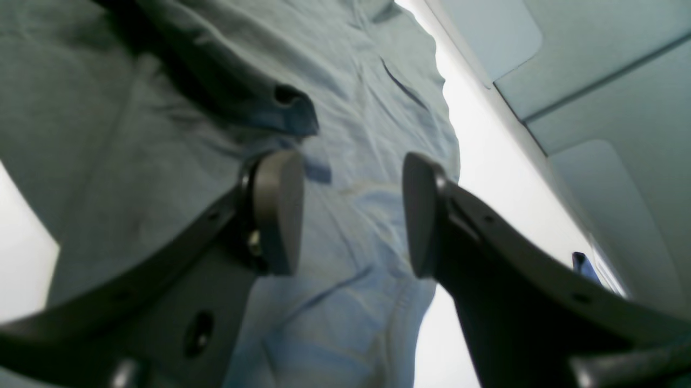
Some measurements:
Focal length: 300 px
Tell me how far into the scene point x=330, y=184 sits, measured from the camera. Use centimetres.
Approx. 21.5 centimetres
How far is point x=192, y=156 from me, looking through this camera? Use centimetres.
Approx. 15.7 centimetres
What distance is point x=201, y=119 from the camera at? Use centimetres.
Approx. 16.3 centimetres
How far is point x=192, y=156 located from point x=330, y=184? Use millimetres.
Approx. 92 millimetres
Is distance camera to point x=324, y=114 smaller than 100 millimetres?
No
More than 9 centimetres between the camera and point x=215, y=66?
Yes
